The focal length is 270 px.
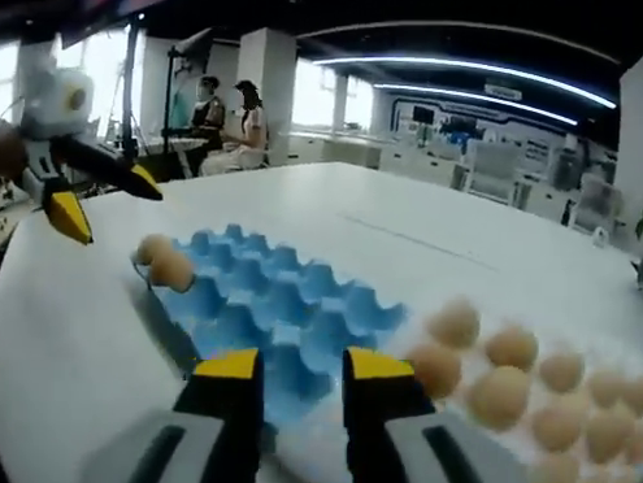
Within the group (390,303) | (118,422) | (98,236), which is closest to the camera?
(118,422)

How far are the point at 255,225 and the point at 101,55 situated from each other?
14.413ft

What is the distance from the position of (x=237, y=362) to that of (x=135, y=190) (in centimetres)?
22.6

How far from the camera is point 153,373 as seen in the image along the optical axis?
0.510 feet

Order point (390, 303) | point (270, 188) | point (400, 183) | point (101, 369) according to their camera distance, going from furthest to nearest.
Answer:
point (400, 183) → point (270, 188) → point (390, 303) → point (101, 369)

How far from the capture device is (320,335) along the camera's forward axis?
7.65 inches

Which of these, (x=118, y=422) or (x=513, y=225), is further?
(x=513, y=225)

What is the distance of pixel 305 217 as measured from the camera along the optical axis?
1.695 feet

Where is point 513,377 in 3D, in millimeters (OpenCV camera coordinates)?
(126, 90, 128)

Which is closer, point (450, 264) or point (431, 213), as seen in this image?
point (450, 264)

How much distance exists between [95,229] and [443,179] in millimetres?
2808

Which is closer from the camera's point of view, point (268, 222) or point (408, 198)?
point (268, 222)

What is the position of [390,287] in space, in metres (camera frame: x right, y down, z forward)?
(0.078, 0.053, 0.300)

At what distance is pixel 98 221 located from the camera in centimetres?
41.7

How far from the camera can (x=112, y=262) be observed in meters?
0.287

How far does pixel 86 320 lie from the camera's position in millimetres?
182

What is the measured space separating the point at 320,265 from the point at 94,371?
233 millimetres

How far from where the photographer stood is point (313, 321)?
204 mm

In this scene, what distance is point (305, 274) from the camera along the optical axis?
0.900ft

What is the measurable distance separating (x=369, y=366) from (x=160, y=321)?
204mm

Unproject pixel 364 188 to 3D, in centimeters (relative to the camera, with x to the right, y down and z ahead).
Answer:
(12.9, -15.6, 79.7)

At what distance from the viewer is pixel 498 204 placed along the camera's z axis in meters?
0.784

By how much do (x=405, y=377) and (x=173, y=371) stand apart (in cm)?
16.6
